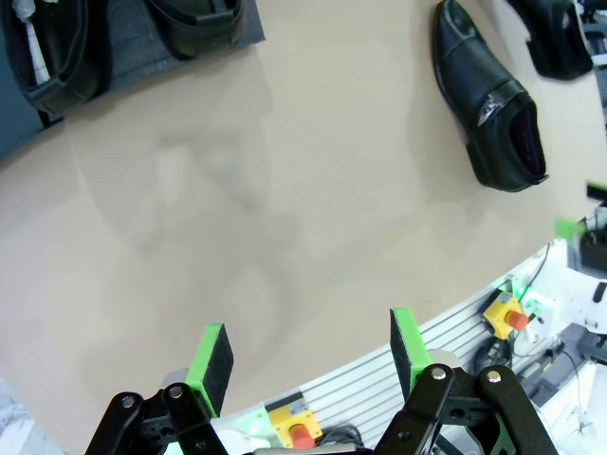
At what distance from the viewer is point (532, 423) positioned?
6.8cm

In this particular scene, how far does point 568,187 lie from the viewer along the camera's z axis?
521 millimetres

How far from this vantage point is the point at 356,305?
1.388ft

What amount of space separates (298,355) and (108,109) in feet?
1.181

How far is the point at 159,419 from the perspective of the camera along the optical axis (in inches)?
3.55

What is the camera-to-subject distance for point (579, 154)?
0.521 meters

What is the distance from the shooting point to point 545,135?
479mm

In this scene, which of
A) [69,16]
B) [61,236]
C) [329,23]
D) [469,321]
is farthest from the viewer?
[469,321]

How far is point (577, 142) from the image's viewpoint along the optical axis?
0.514 meters

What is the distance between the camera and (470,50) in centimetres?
35.6

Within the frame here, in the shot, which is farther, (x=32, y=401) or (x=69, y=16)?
(x=32, y=401)

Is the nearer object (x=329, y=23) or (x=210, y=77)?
(x=210, y=77)

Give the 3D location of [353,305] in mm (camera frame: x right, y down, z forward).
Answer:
(58, 91, 422)

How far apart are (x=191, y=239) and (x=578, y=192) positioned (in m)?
0.693

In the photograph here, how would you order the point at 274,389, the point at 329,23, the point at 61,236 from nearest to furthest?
the point at 61,236
the point at 329,23
the point at 274,389

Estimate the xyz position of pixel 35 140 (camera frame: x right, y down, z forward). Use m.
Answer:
(-0.293, -0.100, 0.280)

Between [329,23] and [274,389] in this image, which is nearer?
[329,23]

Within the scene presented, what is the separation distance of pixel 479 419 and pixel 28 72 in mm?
335

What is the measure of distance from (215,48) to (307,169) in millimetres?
175

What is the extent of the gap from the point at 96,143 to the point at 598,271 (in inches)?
20.17

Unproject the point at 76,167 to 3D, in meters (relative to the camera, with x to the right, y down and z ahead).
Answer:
(-0.242, -0.069, 0.301)

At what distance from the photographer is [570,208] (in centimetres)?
53.2

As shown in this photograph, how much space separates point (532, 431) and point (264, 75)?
0.369m
